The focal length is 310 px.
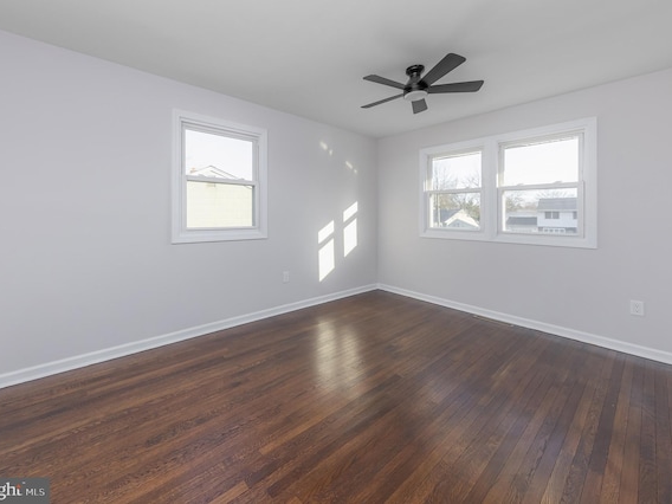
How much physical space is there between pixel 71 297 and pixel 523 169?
4.78 metres

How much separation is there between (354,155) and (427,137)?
3.77 feet

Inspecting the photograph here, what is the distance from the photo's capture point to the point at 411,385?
2.36 m

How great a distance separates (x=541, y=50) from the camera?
2422mm

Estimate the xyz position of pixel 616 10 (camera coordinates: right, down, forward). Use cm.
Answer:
(183, -157, 195)

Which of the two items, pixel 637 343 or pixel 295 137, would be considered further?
pixel 295 137

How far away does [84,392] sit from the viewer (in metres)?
2.36

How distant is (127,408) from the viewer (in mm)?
2145

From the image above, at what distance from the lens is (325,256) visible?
4.68 m

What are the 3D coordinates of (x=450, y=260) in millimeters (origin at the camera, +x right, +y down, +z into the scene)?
(1634, 125, 4365)

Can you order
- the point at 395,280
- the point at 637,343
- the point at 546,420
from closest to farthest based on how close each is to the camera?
the point at 546,420, the point at 637,343, the point at 395,280

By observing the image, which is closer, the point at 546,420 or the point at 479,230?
the point at 546,420

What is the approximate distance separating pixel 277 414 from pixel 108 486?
88 cm

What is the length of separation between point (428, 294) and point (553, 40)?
10.7 feet

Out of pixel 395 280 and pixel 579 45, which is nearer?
pixel 579 45

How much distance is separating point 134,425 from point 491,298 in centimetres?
382

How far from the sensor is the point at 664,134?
264cm

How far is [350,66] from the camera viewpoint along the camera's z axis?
2.77m

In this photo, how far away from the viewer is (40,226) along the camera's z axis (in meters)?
2.54

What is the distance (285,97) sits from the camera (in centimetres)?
355

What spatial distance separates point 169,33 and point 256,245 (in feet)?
7.19

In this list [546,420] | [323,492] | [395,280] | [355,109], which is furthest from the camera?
[395,280]

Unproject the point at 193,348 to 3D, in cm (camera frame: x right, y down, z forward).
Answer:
(-140, 95, 312)
